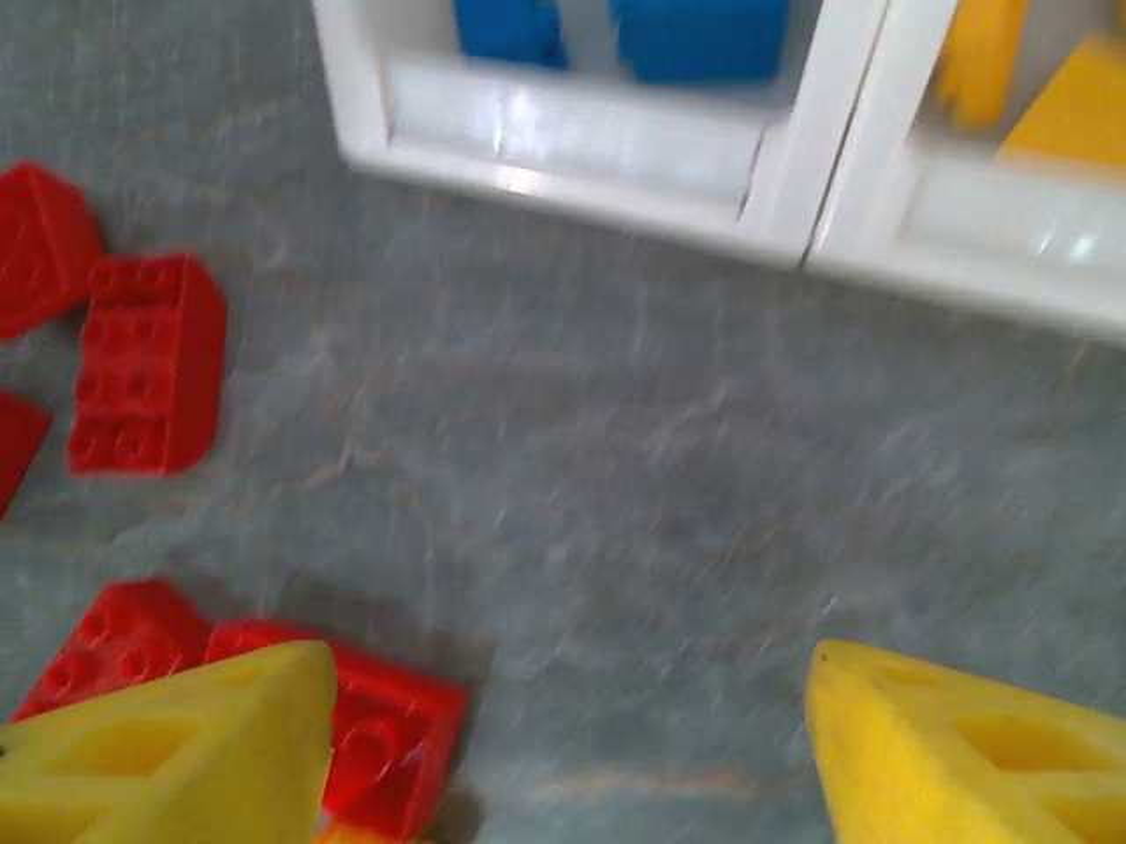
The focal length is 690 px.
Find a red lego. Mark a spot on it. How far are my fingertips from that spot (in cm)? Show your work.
Where the fingertips would meet: pixel (572, 674), depth ≈ 9.3 cm
Red lego: pixel (153, 333), depth ≈ 18.9 cm
Ahead = object depth - fingertip depth = 18.9 - 9.3 = 9.6 cm
Right of the fingertips ≈ -11.6 cm
Down from the fingertips ≈ -5.8 cm
Total distance = sqrt(ahead^2 + right^2 + down^2) = sqrt(9.6^2 + (-11.6)^2 + (-5.8)^2) = 16.1 cm
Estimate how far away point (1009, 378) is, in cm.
16.7
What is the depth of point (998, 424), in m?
0.166
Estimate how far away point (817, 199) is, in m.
0.141
